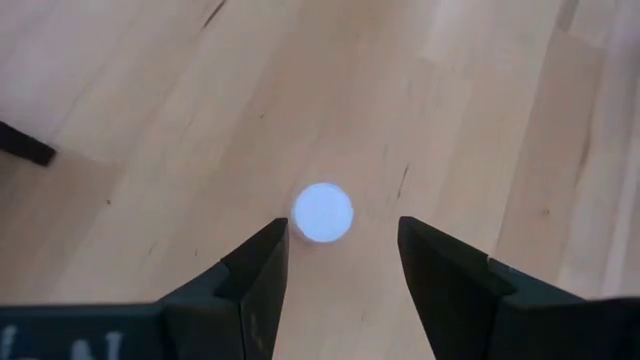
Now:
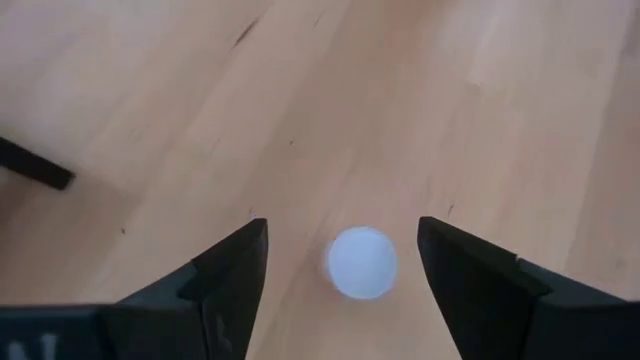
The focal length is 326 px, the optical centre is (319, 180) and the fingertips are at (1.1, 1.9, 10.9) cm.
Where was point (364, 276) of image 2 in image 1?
[325, 224]
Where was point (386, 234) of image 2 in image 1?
[344, 189]
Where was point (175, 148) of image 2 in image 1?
[152, 124]
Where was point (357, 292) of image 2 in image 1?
[319, 237]
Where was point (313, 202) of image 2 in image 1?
[284, 167]
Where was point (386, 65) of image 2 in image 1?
[348, 43]
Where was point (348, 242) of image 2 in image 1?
[312, 195]
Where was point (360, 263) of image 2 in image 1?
[322, 213]
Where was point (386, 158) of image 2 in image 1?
[348, 126]
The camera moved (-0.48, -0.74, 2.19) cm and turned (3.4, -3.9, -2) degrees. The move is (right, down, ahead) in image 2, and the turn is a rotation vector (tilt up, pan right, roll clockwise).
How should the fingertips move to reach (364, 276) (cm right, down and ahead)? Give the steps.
In image 1: (325, 224)
Lens distortion: small
Corrected for the turn = (325, 224) rotated by (-3.4, 3.9, 2) degrees = (346, 245)
Parallax in y = 245 - 276 = -31 px
Pixels from centre = 245 - 180 = 65 px
Depth = (focal length * move down - pixels from centre * move ahead) / parallax = (326 * (-0.74) - 65 * 2.19) / (-31) = (-241.24 - 142.35) / (-31) = -383.59 / (-31) = 12.4 cm
Right of the camera = (x - centre x) * depth / focal length = (364 - 319) * 12.4 / 326 = 1.7 cm
Down from the camera = (y - centre y) * depth / focal length = (276 - 180) * 12.4 / 326 = 3.7 cm
From the fingertips = (right, down, depth) - fingertips = (1.7, 3.7, 12.4) - (1.1, 1.9, 10.9) = (0.6, 1.8, 1.5) cm
Is that point where the fingertips would close? no
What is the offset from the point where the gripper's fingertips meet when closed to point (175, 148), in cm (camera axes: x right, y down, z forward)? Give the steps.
In image 1: (152, 124)
Lens distortion: small
Corrected for the turn = (152, 124) rotated by (-3.4, 3.9, 2) degrees = (182, 140)
Parallax in y = 140 - 148 = -8 px, too small to triangulate
Depth by eye ~ 19.0 cm
Right of the camera = (x - centre x) * depth / focal length = (175 - 319) * 19.0 / 326 = -8.4 cm
Down from the camera = (y - centre y) * depth / focal length = (148 - 180) * 19.0 / 326 = -1.9 cm
From the fingertips = (right, down, depth) - fingertips = (-8.4, -1.9, 19.0) - (1.1, 1.9, 10.9) = (-9.5, -3.8, 8.1) cm
Is that point where the fingertips would close? no
